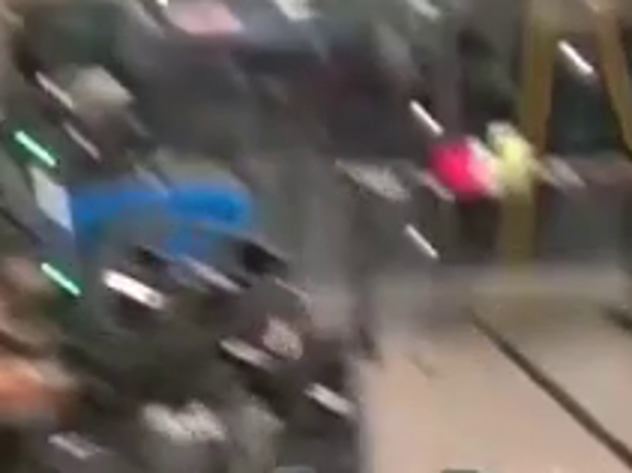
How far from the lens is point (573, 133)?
493.2cm

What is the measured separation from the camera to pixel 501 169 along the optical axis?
14.466 feet

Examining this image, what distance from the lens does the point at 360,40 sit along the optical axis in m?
4.828

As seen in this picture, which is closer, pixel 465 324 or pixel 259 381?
pixel 259 381

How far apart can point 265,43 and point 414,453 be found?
90.62 inches

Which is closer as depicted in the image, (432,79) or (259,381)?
(259,381)

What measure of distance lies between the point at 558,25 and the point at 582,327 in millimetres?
1465

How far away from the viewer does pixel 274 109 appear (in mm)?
4867

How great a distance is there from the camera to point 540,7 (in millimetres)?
4817

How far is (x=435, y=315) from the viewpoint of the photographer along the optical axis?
16.366ft

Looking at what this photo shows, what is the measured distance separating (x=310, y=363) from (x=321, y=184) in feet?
14.366

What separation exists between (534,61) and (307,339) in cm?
453.0

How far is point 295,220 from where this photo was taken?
16.283 feet

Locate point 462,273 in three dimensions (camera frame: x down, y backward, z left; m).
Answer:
(0.198, -5.001, -0.746)

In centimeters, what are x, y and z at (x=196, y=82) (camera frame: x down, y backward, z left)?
(-73.4, -482.9, 57.9)

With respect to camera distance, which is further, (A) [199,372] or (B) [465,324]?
(B) [465,324]

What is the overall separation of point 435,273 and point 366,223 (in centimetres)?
43.9

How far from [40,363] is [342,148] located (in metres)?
3.296

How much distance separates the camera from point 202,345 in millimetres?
535

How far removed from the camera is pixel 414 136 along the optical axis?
4.906 m

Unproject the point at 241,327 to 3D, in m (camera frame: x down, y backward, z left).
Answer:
(0.051, -0.539, 0.041)
